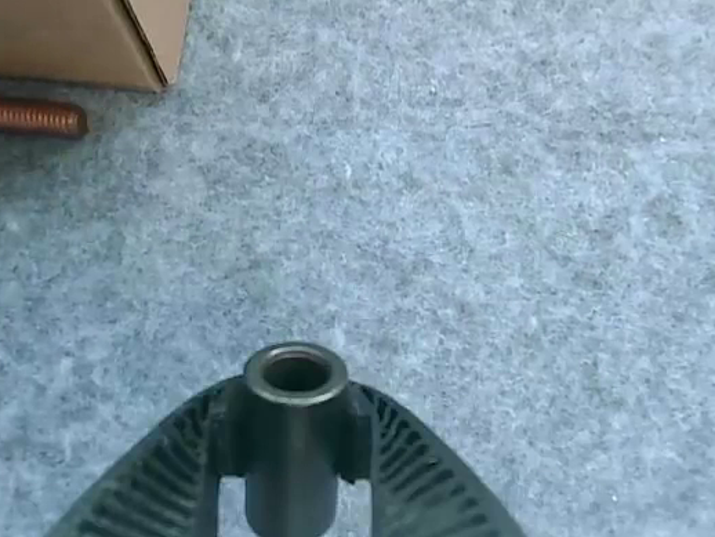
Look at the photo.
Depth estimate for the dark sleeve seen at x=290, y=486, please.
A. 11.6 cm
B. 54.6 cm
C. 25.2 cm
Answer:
A. 11.6 cm
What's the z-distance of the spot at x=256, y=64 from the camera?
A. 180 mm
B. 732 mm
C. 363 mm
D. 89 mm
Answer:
A. 180 mm
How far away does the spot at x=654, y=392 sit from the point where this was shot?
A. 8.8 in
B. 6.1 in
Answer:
B. 6.1 in
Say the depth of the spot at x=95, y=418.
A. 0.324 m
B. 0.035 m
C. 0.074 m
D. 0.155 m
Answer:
D. 0.155 m
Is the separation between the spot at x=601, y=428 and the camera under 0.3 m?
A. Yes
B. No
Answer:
A. Yes
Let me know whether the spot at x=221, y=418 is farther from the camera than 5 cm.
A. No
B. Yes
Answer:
B. Yes
